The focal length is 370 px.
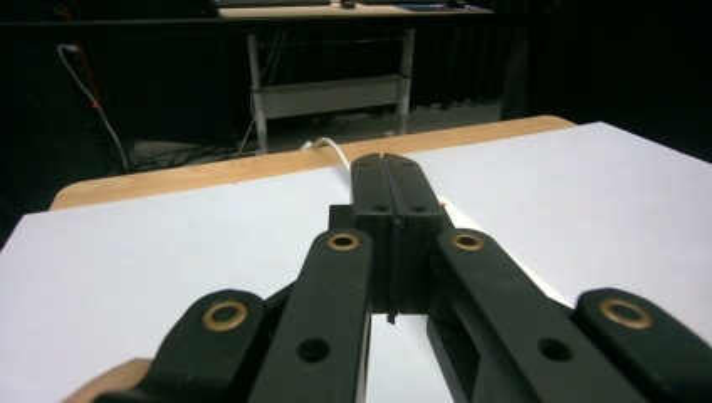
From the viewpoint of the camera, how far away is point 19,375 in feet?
0.715

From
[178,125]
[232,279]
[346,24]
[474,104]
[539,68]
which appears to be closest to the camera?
[232,279]

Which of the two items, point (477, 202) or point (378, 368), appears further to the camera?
point (477, 202)

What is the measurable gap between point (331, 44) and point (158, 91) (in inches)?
36.77

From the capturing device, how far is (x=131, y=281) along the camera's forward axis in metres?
0.287

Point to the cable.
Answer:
[343, 158]

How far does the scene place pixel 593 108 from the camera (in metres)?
1.080

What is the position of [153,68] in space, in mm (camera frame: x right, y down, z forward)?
(-985, -651, 1761)

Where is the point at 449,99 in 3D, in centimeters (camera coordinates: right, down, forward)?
(65.9, -72.4, 258.3)

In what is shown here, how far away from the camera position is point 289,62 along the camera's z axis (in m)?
2.001

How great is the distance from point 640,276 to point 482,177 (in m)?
0.189

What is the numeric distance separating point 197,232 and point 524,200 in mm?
342

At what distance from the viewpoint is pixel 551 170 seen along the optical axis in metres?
0.464

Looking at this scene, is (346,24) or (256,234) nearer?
(256,234)

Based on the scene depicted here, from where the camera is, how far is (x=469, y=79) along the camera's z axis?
2530 millimetres

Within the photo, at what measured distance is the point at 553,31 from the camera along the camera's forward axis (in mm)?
1187

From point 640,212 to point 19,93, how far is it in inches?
62.63

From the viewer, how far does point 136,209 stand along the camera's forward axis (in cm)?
37.4
